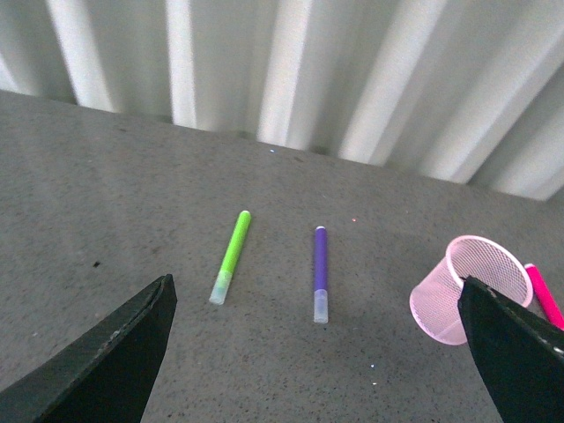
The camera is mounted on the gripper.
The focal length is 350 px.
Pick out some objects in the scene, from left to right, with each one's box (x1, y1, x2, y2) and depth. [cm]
green marker: [209, 211, 251, 305], 41.1 cm
purple marker: [314, 226, 328, 323], 41.9 cm
pink mesh cup: [410, 235, 533, 345], 38.3 cm
pink marker: [524, 263, 564, 330], 45.4 cm

